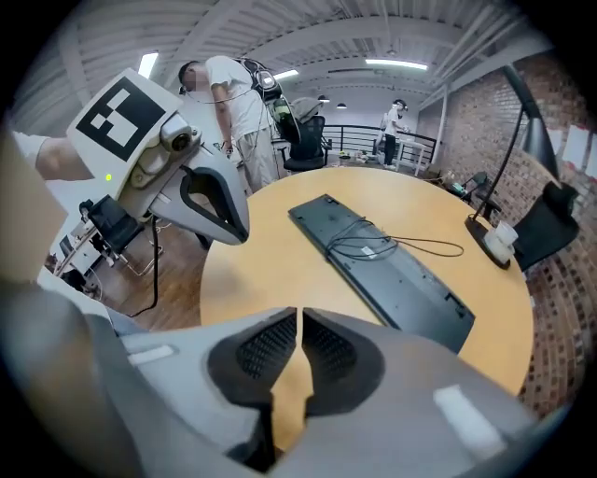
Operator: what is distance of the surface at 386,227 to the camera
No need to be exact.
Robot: about 319 mm
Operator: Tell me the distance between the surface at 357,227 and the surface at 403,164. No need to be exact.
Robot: about 4512 mm
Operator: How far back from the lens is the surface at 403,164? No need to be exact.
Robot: about 3179 mm
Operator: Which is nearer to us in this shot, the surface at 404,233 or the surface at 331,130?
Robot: the surface at 404,233
